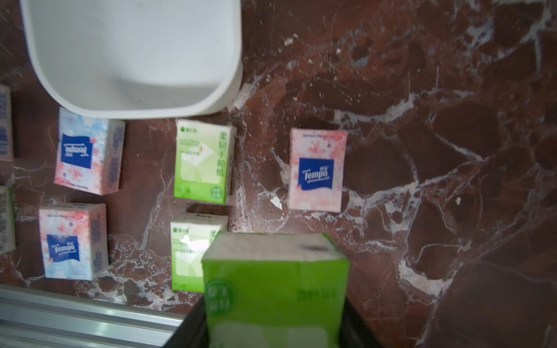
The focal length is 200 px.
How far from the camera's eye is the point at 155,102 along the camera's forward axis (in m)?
0.211

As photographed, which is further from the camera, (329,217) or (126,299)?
(126,299)

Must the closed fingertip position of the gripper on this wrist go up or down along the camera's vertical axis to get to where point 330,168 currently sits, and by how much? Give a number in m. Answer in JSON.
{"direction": "up", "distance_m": 0.056}

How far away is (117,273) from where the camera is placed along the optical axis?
241mm

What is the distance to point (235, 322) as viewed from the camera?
0.214 feet

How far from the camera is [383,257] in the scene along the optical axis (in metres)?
0.225

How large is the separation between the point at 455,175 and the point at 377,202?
0.086 metres

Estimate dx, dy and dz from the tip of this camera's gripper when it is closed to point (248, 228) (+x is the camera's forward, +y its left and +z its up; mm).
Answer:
(133, 28, -7)

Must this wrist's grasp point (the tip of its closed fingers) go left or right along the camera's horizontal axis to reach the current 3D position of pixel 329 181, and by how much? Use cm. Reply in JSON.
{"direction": "right", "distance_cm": 5.5}

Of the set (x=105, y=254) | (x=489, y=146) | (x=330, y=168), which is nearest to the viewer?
(x=330, y=168)

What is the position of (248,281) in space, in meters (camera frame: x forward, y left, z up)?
(0.063, 0.007, -0.032)

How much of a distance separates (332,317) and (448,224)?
0.234 meters

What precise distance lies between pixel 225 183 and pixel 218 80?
10.2cm

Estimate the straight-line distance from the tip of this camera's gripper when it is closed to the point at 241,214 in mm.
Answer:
136

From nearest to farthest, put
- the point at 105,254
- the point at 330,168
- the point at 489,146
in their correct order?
the point at 330,168, the point at 489,146, the point at 105,254

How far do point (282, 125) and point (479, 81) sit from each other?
206mm

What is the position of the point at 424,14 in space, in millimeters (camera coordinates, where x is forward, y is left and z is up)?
(195, -152, 149)

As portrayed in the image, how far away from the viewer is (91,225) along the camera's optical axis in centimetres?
21.0

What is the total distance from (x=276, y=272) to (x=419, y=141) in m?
0.224

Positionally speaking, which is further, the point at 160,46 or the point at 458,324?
the point at 458,324

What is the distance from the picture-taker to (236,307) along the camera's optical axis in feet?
0.212

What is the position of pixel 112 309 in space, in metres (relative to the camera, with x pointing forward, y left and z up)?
(0.247, 0.201, -0.159)

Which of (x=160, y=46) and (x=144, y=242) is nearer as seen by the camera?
(x=160, y=46)

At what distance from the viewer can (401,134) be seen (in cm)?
20.9

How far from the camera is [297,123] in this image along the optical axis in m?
0.212

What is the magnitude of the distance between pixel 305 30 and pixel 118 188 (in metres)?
0.264

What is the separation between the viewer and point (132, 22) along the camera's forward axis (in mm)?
203
